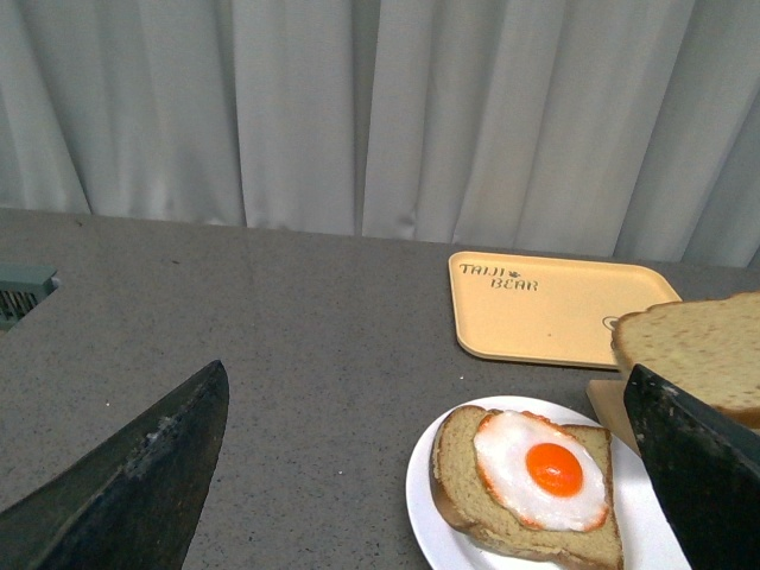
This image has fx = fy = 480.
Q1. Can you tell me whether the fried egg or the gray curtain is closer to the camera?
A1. The fried egg.

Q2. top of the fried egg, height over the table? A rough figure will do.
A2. ~0.07 meters.

